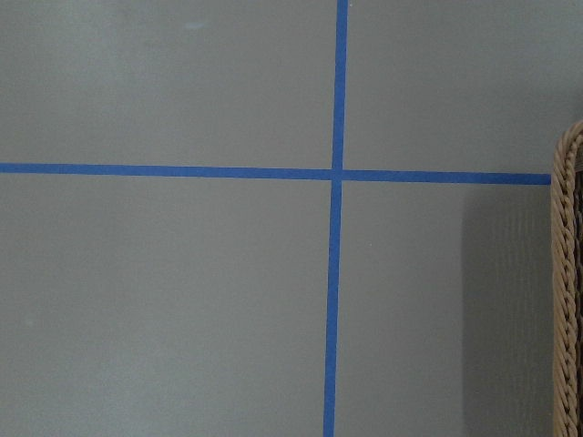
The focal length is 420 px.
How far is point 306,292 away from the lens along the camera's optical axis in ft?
1.28

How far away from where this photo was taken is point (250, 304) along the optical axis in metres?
0.40

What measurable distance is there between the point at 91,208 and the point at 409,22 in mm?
348

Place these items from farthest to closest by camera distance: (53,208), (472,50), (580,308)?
(53,208) → (472,50) → (580,308)

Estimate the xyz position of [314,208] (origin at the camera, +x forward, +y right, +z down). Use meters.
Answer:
(0.392, 0.021, -0.011)

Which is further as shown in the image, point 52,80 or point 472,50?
point 52,80

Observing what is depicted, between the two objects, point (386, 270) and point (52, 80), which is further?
point (52, 80)

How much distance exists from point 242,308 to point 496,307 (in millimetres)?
227

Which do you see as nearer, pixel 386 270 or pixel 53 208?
pixel 386 270

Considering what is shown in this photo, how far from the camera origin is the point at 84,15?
0.42 m

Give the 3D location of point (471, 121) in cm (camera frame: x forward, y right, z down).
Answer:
(37.7, 16.1, -8.8)

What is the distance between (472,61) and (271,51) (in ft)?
0.60

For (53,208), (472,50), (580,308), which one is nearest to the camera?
(580,308)

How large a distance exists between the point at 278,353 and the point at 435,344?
143mm

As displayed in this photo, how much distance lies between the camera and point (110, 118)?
0.41m

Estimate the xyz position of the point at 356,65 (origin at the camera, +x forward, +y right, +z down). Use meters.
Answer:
(0.389, 0.060, -0.143)

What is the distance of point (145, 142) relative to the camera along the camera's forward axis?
409 millimetres

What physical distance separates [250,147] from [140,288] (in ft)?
0.56

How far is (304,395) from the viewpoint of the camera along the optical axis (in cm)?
39.1

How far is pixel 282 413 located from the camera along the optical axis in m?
0.39

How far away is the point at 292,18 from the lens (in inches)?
15.57

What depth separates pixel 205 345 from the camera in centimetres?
40.1

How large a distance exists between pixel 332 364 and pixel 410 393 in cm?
7.4
